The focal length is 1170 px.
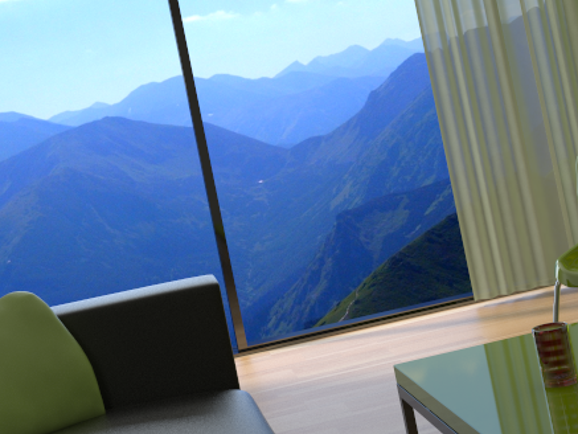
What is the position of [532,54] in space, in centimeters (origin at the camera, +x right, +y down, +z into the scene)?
(114, -76, 545)

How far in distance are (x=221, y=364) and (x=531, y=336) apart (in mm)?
804

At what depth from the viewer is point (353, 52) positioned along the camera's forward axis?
1157 centimetres

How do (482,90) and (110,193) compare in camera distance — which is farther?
(110,193)

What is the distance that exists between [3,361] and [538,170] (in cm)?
330

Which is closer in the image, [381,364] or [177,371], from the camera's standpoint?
[177,371]

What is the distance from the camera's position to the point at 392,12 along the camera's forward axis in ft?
37.6

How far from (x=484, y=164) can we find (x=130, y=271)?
660cm

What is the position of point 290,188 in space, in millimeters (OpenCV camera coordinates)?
(14, -286, 11707)

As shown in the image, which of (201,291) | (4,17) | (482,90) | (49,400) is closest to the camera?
(49,400)

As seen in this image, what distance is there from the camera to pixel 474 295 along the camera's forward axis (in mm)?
5491

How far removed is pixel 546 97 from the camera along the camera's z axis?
5510 millimetres

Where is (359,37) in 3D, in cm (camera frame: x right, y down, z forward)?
(70, -178, 1155)

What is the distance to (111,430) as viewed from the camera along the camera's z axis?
8.91 feet

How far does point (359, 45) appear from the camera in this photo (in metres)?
11.6

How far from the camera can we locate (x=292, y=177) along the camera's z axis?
11704mm

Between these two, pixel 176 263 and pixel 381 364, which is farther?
pixel 176 263

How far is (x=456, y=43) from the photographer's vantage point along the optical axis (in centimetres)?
540

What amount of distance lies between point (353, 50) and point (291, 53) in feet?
2.03

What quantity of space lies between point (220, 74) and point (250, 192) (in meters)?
1.21

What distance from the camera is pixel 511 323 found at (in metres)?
4.96

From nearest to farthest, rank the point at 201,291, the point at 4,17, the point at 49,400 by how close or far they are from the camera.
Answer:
the point at 49,400
the point at 201,291
the point at 4,17

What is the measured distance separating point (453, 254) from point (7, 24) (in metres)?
4.88
